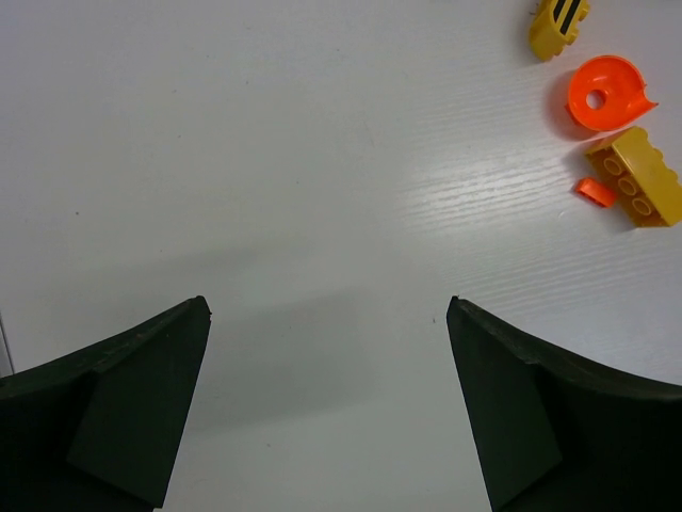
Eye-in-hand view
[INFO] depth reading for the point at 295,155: 28.6 cm.
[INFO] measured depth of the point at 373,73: 28.2 cm.
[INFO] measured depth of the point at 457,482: 29.3 cm.
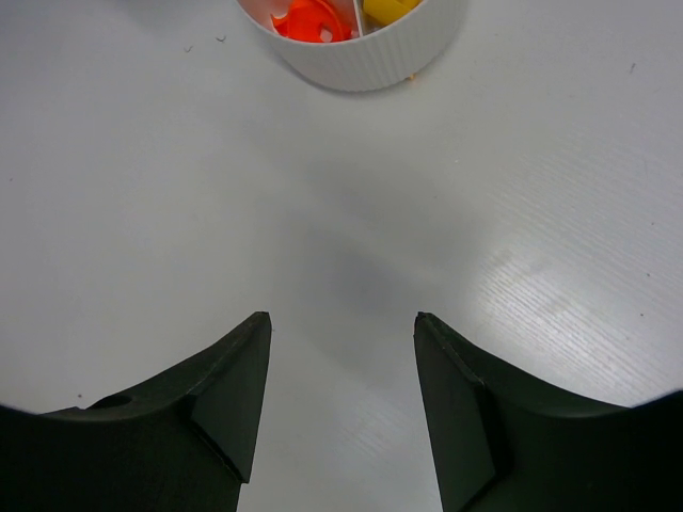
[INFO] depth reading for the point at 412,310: 30.7 cm.
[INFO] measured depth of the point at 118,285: 37.0 cm.
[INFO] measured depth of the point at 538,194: 28.6 cm.
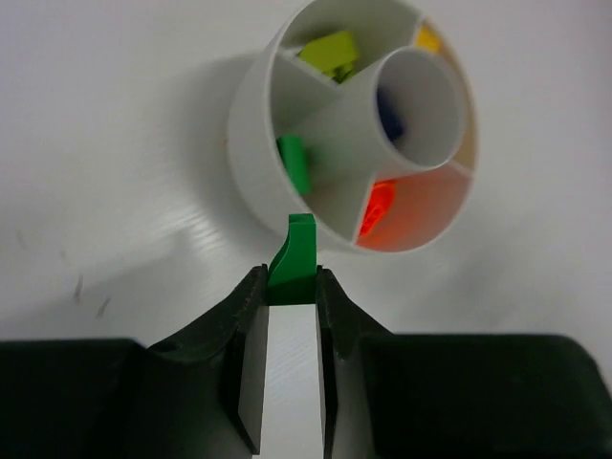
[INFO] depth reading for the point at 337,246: 20.6 cm.
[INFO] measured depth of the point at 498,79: 40.3 cm.
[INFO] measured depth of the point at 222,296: 25.6 cm.
